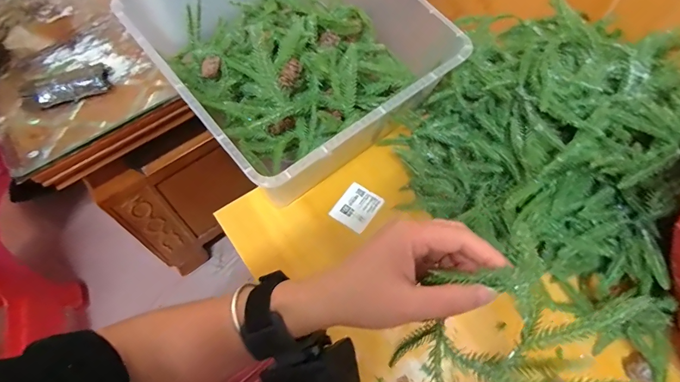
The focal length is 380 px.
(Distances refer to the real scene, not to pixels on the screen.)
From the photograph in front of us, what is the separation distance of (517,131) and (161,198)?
606 millimetres

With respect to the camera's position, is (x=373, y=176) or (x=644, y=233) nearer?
(x=644, y=233)

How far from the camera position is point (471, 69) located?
1.508 ft

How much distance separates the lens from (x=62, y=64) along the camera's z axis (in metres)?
0.588

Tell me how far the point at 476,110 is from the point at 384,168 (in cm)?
13.7

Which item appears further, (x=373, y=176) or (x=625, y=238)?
(x=373, y=176)

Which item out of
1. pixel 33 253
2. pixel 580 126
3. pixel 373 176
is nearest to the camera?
pixel 580 126

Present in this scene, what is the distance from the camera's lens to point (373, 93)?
0.459 meters

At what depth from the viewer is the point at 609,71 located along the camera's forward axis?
403mm

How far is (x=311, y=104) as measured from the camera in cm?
41.7

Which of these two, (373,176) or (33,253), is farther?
(33,253)

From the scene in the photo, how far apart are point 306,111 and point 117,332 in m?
0.274

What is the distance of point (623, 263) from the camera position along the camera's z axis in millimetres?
392

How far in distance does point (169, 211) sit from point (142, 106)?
263 millimetres

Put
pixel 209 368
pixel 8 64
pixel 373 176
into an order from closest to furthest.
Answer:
1. pixel 209 368
2. pixel 373 176
3. pixel 8 64

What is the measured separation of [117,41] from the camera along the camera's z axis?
618mm

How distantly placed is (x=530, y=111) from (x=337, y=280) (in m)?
0.287

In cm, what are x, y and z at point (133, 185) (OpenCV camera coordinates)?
(-35.6, -0.9, 64.8)

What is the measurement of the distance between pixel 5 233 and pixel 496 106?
3.955 feet

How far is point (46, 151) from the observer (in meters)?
0.499

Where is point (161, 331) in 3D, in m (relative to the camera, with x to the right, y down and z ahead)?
(-0.139, 0.110, 0.291)

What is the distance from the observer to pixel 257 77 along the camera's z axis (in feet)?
1.496

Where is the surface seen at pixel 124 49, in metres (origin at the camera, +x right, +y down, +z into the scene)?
(-0.351, -0.231, 0.612)
